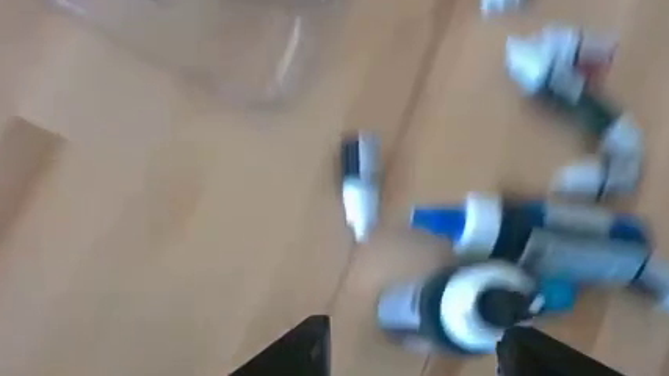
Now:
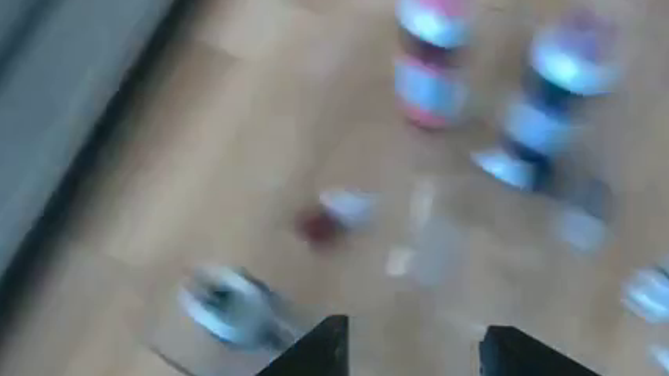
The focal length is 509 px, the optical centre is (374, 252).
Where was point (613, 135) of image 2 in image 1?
out of view
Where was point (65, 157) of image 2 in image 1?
out of view
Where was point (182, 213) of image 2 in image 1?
out of view
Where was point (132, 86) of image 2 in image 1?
out of view
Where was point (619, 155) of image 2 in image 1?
out of view
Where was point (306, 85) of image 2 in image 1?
out of view
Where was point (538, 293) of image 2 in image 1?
[366, 5]
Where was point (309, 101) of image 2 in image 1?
out of view
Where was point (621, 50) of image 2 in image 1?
out of view
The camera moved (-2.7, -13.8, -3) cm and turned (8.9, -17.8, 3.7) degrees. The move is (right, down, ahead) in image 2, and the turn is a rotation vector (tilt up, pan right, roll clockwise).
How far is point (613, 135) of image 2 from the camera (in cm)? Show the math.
In image 1: out of view, so can't triangulate
Depth by eye ≈ 39.8 cm
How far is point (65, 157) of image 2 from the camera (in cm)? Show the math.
In image 1: out of view, so can't triangulate
Depth by eye ≈ 42.3 cm
